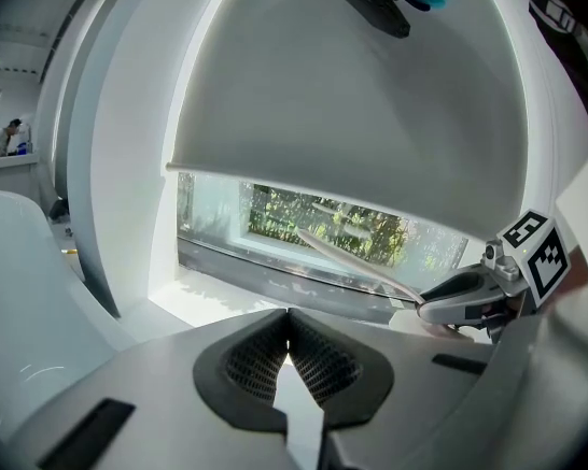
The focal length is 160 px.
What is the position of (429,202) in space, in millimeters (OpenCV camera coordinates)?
(220, -51, 220)

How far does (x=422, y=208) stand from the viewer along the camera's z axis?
0.223m

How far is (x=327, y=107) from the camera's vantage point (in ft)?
0.695

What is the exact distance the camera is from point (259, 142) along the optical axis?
0.243m

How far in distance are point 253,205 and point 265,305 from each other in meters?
0.481

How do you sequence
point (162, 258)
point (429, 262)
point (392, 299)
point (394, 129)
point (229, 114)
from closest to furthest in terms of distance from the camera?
1. point (394, 129)
2. point (229, 114)
3. point (162, 258)
4. point (392, 299)
5. point (429, 262)

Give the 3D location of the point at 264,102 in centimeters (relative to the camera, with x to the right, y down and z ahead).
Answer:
(-4.8, -22.2, 22.4)

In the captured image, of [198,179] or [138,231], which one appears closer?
[138,231]

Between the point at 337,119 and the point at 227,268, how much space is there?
450 millimetres

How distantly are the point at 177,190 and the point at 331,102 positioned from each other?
1.272ft

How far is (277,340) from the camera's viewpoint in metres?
0.093

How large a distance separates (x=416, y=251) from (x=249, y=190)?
0.741m

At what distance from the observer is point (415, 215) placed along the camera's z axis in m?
0.227

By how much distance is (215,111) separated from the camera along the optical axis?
239mm

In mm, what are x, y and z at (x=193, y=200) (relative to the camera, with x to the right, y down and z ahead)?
(-445, -152, 640)

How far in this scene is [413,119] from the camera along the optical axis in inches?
7.61

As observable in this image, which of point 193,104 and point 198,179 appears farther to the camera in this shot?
point 198,179

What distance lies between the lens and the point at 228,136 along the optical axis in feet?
0.812

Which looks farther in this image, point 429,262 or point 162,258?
point 429,262

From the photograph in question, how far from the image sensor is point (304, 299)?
42.3 cm

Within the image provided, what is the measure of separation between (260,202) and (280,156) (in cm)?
51.4

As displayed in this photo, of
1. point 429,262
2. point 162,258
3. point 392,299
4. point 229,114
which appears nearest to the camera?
point 229,114

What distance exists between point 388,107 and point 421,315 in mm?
307
